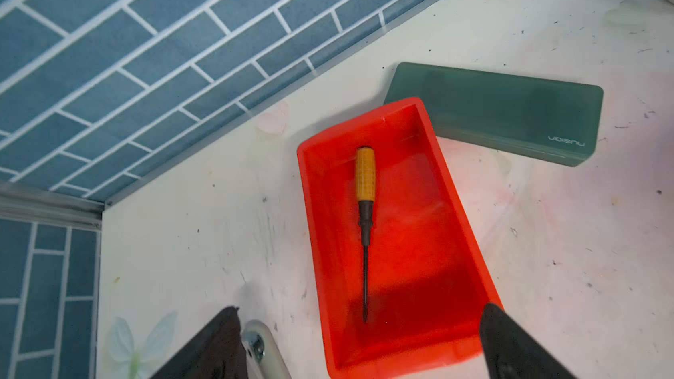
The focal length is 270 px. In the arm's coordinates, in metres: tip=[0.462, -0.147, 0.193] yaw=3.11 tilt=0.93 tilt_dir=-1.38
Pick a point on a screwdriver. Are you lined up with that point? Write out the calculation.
Screwdriver: pixel (366, 157)
Spot straight below the gripper: (413, 291)
Error right in the image ≈ -0.036 m
Error up in the image ≈ 0.120 m
Image right, in the arm's axes = (cos(yaw), sin(yaw)) = (cos(3.11), sin(3.11)) = (-1.000, 0.032)
Image up, in the arm's axes = (-sin(yaw), cos(yaw)) = (-0.032, -1.000)
Move = error right × image right + error up × image up = -0.036 × (-1.000, 0.032) + 0.120 × (-0.032, -1.000) = (0.032, -0.121) m
New position = tip + move = (0.462, -0.147) + (0.032, -0.121) = (0.494, -0.268) m
Length of the move = √(0.032² + (-0.121)²) = 0.125 m
Lined up (within 0.02 m)? 0.125 ≥ 0.02, so no
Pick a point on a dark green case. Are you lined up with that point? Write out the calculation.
Dark green case: pixel (526, 116)
Spot straight below the gripper: (413, 291)
Error right in the image ≈ 0.125 m
Error up in the image ≈ 0.144 m
Image right, in the arm's axes = (cos(yaw), sin(yaw)) = (cos(3.11), sin(3.11)) = (-1.000, 0.032)
Image up, in the arm's axes = (-sin(yaw), cos(yaw)) = (-0.032, -1.000)
Move = error right × image right + error up × image up = 0.125 × (-1.000, 0.032) + 0.144 × (-0.032, -1.000) = (-0.130, -0.140) m
New position = tip + move = (0.462, -0.147) + (-0.130, -0.140) = (0.332, -0.287) m
Length of the move = √((-0.130)² + (-0.140)²) = 0.191 m
Lined up (within 0.02 m)? 0.191 ≥ 0.02, so no
